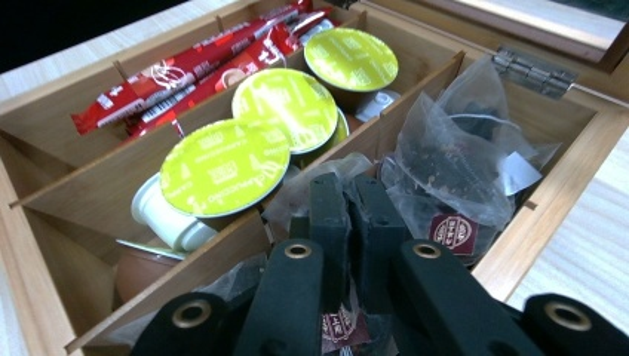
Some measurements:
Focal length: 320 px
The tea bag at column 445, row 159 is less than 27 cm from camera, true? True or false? true
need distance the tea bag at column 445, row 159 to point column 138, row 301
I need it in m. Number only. 0.124
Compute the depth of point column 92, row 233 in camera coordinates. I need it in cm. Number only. 15.7
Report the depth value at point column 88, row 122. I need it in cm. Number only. 15.5
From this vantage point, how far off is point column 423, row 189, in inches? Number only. 5.4
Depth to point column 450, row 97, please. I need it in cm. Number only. 15.9
